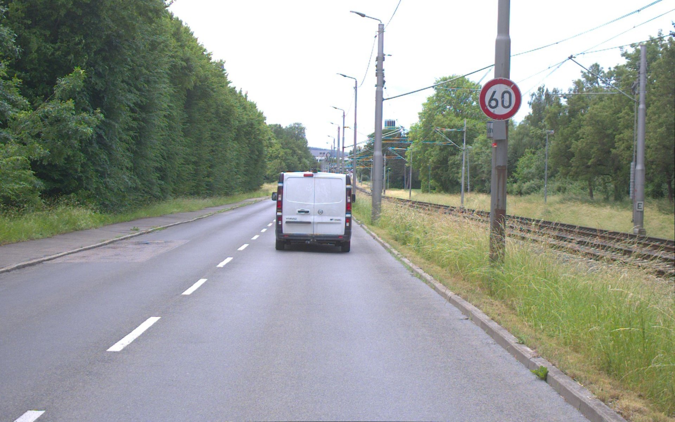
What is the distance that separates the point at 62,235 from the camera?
108 feet

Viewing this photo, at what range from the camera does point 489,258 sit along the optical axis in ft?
52.7

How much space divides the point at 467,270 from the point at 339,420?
12.4 meters

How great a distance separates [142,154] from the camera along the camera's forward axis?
5278 cm

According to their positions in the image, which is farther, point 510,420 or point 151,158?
point 151,158

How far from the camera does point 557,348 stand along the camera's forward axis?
11.1m

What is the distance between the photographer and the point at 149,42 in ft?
163

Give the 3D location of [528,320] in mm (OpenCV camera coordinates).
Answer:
(2198, 1288, 13671)

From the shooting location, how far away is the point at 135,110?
5014 cm

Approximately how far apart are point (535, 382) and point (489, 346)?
7.51 ft

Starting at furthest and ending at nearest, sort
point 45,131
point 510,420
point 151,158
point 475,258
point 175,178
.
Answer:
point 175,178 → point 151,158 → point 45,131 → point 475,258 → point 510,420

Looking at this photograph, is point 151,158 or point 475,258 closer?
point 475,258

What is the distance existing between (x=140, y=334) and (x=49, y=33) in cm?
3202

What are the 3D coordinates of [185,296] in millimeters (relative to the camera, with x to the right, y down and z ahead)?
(-2090, 1250, 16796)

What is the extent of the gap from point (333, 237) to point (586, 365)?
60.1 feet

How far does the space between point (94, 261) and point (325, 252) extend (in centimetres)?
654

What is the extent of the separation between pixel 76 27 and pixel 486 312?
1300 inches

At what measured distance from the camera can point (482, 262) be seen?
18.4 metres

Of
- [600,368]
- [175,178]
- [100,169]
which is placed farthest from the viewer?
[175,178]

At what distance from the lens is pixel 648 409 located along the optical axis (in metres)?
8.13

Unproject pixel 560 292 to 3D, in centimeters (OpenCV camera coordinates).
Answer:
(243, 92, 1304)

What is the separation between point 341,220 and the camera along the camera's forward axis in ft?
93.1

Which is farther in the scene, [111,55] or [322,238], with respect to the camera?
[111,55]
